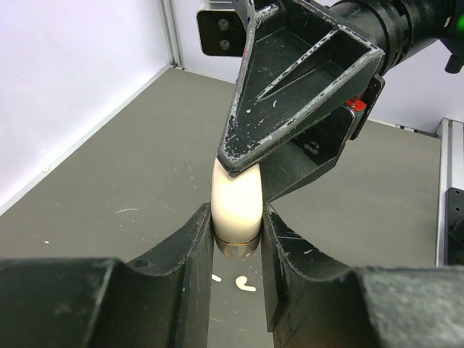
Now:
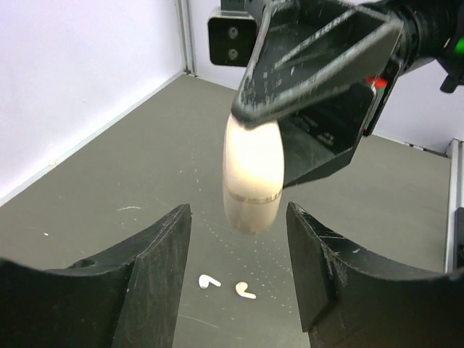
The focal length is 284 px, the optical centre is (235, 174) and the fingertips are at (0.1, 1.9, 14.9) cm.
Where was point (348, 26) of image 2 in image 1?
[331, 46]
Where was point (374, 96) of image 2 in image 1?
[353, 118]
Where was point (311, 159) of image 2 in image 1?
[296, 173]
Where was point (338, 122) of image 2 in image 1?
[323, 133]
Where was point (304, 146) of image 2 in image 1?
[290, 159]
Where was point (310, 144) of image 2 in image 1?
[297, 156]
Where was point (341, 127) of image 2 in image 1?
[326, 138]
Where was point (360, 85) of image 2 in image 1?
[342, 107]
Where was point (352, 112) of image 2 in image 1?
[336, 126]
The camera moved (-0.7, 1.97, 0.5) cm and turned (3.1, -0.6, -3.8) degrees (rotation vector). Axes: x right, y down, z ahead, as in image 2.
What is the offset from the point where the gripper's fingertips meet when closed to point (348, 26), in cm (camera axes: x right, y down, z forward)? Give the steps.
Same point in image 1: (331, 46)
Lens distortion: small
With the camera's turn undone = (331, 46) rotated by (-3.1, 0.6, 3.8) degrees = (340, 70)
Parallax in y = 70 - 26 = 44 px
Pixels from centre = 70 - 174 = -104 px
Depth = (focal length × move down - pixels from centre × move ahead) / parallax = (284 × 1.97 - (-104) × 0.5) / 44 = (559.48 - (-52)) / 44 = 611.48 / 44 = 13.9 cm
Right of the camera = (x - centre x) × depth / focal length = (348 - 235) × 13.9 / 284 = 5.5 cm
Down from the camera = (y - centre y) × depth / focal length = (26 - 174) × 13.9 / 284 = -7.2 cm
From the fingertips = (right, down, depth) - fingertips = (5.5, -7.2, 13.9) - (0.1, 1.9, 14.9) = (5.4, -9.1, -1.0) cm
Between the fingers? no
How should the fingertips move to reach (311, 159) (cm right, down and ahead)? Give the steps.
Same point in image 1: (296, 173)
Lens distortion: small
With the camera's turn undone = (296, 173) rotated by (-3.1, 0.6, 3.8) degrees = (299, 193)
Parallax in y = 193 - 159 = 34 px
Pixels from centre = 193 - 174 = 19 px
Depth = (focal length × move down - pixels from centre × move ahead) / parallax = (284 × 1.97 - 19 × 0.5) / 34 = (559.48 - 9.5) / 34 = 549.98 / 34 = 16.2 cm
Right of the camera = (x - centre x) × depth / focal length = (311 - 235) × 16.2 / 284 = 4.3 cm
Down from the camera = (y - centre y) × depth / focal length = (159 - 174) × 16.2 / 284 = -0.9 cm
From the fingertips = (right, down, depth) - fingertips = (4.3, -0.9, 16.2) - (0.1, 1.9, 14.9) = (4.2, -2.8, 1.3) cm
Between the fingers? no
